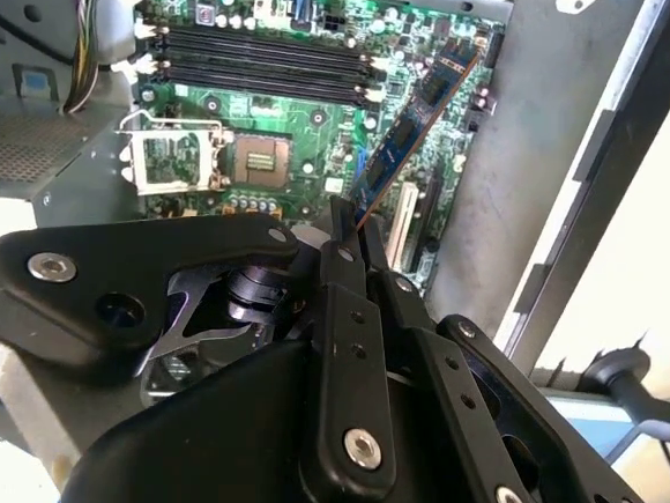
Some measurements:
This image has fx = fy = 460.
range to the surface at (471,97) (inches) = 13
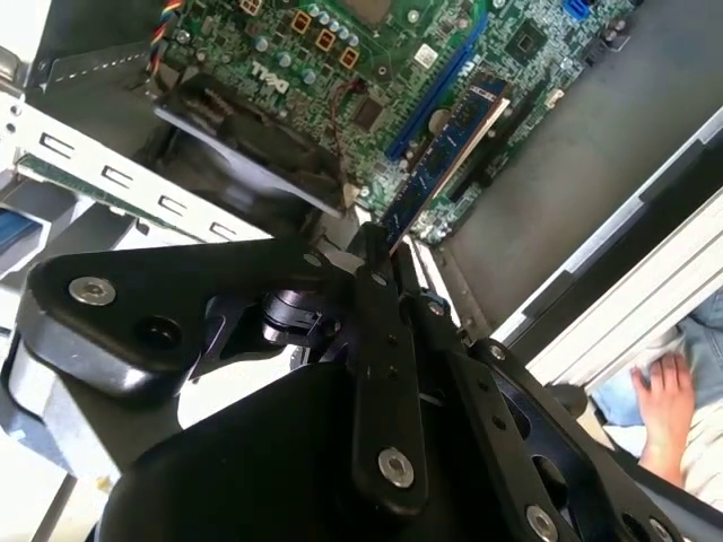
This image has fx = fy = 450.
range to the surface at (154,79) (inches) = 9
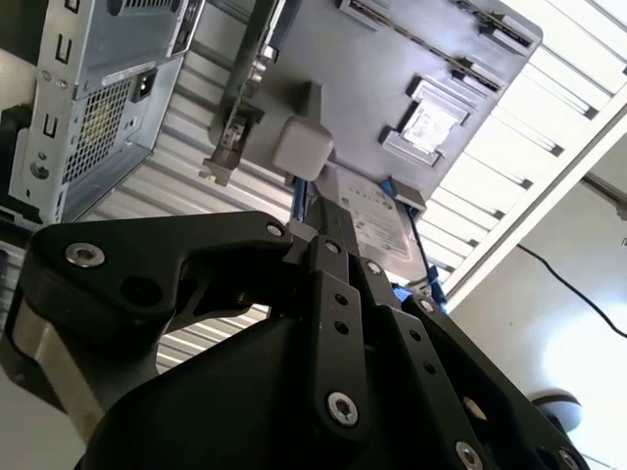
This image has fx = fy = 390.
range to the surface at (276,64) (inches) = 13
